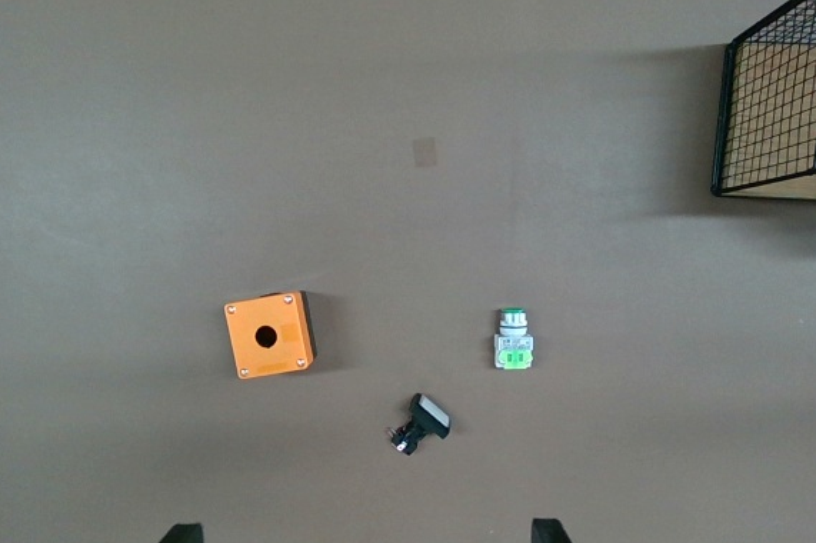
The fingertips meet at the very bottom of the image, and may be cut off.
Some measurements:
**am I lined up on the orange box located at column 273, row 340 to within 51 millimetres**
No

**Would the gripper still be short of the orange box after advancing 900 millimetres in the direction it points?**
No

